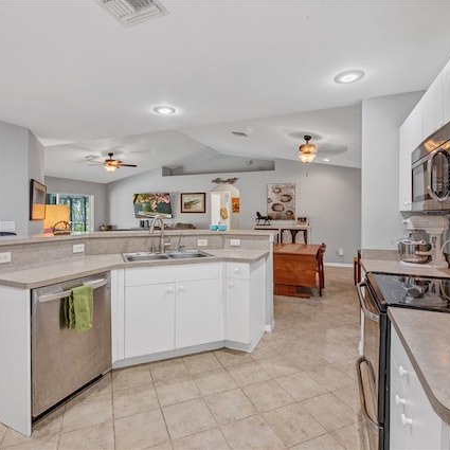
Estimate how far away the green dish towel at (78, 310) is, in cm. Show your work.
Edges: (80, 285), (80, 331)
Physical span ~ 28.7 cm
Span in the image = 331 - 285 = 46 px
Focal length ~ 290 px
Distance from the camera = focal length * physical span / span in the image = 290 * 28.7 / 46 = 180.9 cm
